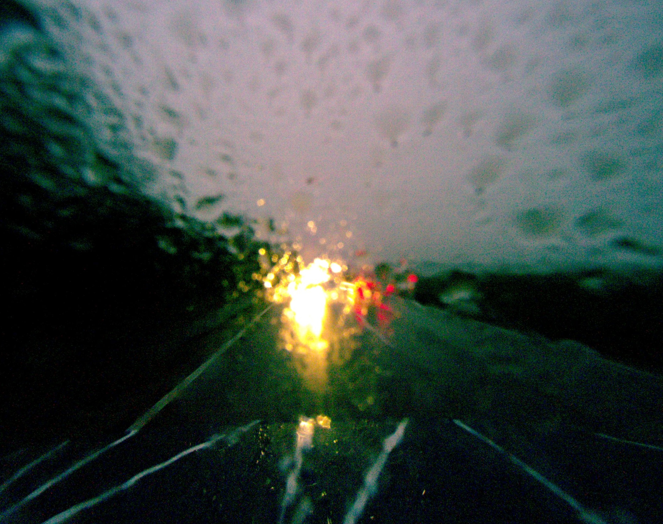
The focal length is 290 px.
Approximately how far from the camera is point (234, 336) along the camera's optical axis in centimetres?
747

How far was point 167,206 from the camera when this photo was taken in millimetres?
13363

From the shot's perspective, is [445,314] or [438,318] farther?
[445,314]

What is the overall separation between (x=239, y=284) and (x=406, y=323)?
79.2ft

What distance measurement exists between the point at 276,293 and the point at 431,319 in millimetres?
15053

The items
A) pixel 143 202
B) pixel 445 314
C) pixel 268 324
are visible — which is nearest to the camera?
pixel 268 324

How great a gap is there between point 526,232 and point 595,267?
43 centimetres

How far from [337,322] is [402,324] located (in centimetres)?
203

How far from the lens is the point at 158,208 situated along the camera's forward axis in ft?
36.8

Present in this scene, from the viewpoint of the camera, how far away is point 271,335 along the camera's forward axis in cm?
746

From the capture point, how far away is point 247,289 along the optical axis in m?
29.5

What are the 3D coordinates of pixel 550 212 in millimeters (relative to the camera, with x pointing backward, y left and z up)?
(-2013, -1399, 314)

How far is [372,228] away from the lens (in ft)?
8.32

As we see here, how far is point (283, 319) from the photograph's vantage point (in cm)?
993

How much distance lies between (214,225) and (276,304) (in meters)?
19.6

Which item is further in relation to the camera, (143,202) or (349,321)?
(143,202)

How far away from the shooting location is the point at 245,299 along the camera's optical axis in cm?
1959

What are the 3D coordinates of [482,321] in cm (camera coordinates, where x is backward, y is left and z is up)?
(-1080, -535, -216)

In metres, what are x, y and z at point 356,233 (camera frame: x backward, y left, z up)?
(-2.56, -0.21, 0.24)

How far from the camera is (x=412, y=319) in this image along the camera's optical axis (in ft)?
34.0

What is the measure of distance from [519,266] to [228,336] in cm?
707

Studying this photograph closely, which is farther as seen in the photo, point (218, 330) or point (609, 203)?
point (218, 330)

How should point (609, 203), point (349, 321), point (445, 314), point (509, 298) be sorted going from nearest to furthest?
point (609, 203) → point (349, 321) → point (445, 314) → point (509, 298)
